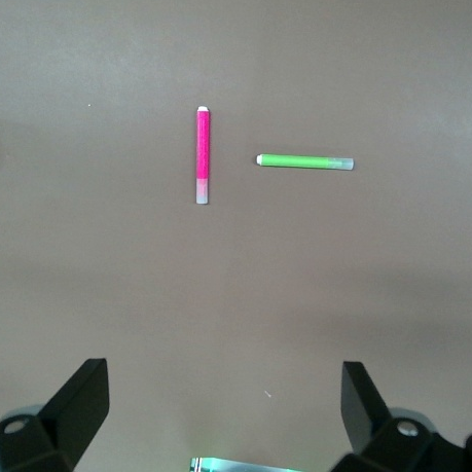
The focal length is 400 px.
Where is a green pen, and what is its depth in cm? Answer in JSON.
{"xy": [265, 160], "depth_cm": 55.2}
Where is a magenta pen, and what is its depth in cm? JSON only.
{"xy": [204, 112], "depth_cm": 54.5}
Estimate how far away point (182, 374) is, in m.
0.63
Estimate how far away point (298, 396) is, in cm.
62.9
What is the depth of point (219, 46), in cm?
53.2
